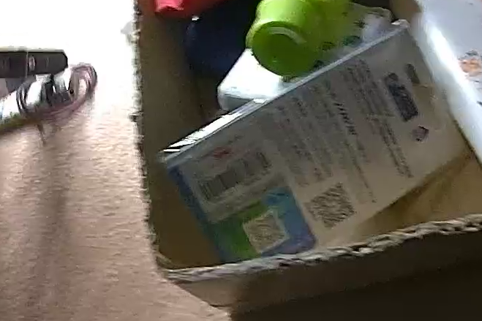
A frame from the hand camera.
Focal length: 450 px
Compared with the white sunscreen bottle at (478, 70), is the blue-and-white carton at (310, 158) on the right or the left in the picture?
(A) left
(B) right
A
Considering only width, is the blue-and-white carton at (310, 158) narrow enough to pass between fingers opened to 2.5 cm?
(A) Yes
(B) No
B
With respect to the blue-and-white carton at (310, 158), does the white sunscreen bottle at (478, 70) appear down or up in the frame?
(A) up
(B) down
A
